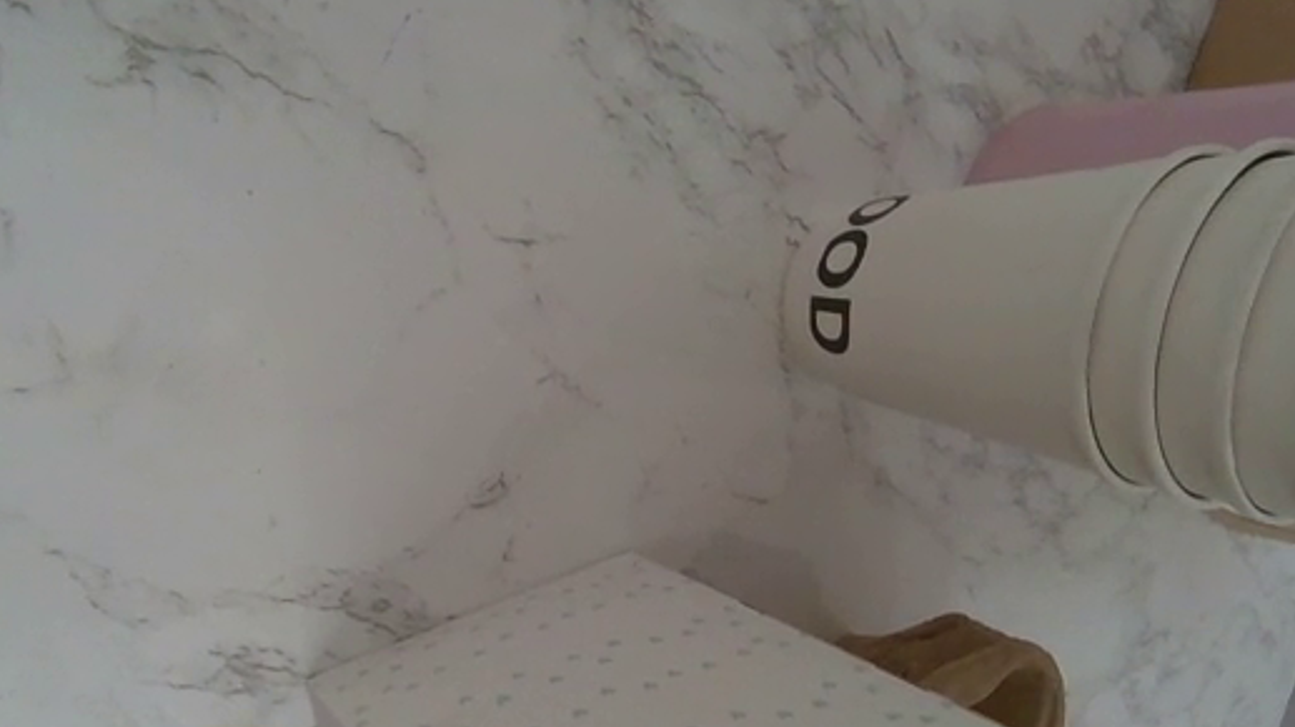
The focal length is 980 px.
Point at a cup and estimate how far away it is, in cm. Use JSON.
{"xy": [1206, 319], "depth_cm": 20.5}
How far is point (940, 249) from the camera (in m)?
0.27
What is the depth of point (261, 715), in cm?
26.1
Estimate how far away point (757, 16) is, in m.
0.29
